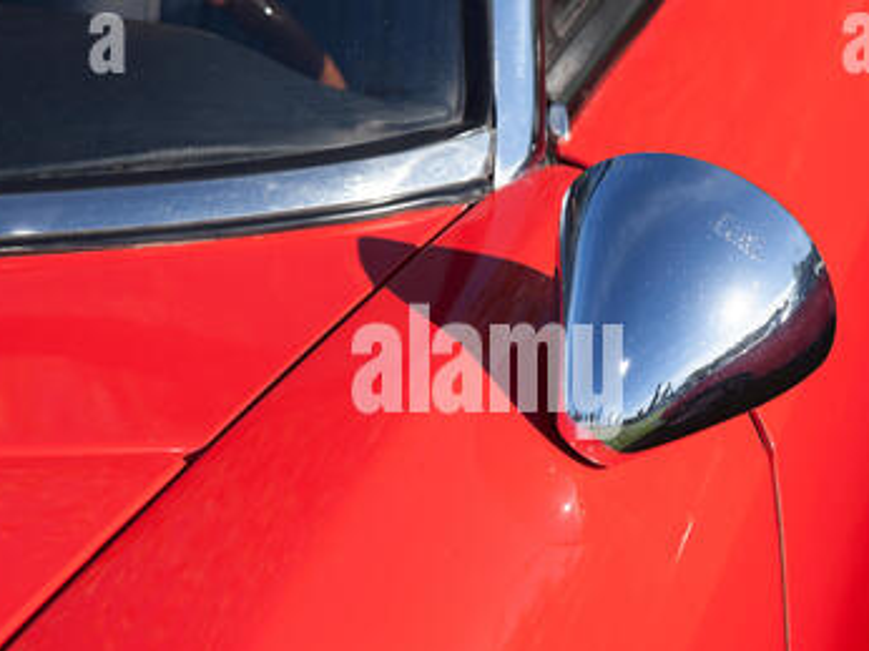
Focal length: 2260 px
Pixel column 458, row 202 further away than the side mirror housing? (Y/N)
Y.
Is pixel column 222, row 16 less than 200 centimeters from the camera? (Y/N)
Y.
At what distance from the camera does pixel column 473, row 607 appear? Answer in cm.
Roughly 82.9 centimeters.
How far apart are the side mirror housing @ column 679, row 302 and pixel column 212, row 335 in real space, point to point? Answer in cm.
Roughly 20.5 centimeters.
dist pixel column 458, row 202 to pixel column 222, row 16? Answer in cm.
Roughly 15.5 centimeters.
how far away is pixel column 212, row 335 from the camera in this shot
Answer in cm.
Roughly 94.0 centimeters.
